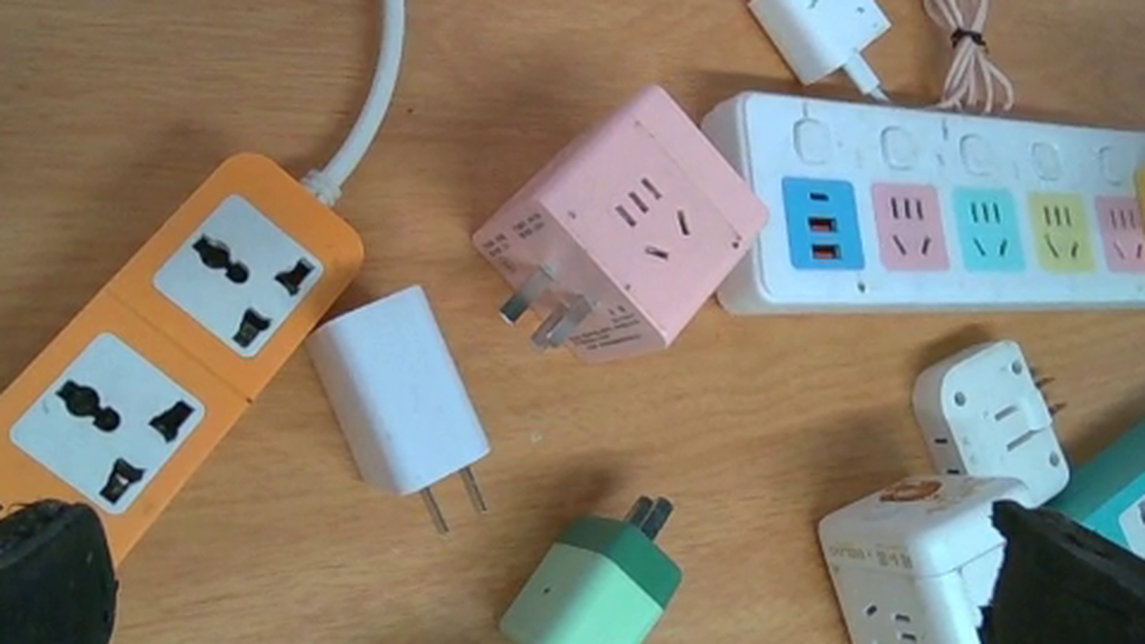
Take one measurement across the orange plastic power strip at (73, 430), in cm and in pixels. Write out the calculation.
Real span ≈ 4.8 cm
Edges: (19, 378), (157, 512)
Apparent span = √((157 - 19)² + (512 - 378)²) = 192 px
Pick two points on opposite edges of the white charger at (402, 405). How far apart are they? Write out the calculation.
Real span ≈ 5.0 cm
Edges: (361, 309), (436, 484)
Apparent span = √((436 - 361)² + (484 - 309)²) = 190 px
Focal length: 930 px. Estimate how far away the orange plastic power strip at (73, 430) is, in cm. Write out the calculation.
Distance = focal length · real span / apparent span = 930 · 4.8 / 192 = 23.2 cm
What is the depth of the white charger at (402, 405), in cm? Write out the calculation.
Distance = focal length · real span / apparent span = 930 · 5.0 / 190 = 24.5 cm
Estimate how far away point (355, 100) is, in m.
0.310
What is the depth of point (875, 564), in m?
0.312
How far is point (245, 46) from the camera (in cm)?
30.0
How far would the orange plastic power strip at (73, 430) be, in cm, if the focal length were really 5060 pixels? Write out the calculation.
Distance = focal length · real span / apparent span = 5060 · 4.8 / 192 = 126.5 cm
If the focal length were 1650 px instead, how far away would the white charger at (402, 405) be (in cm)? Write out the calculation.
Distance = focal length · real span / apparent span = 1650 · 5.0 / 190 = 43.4 cm
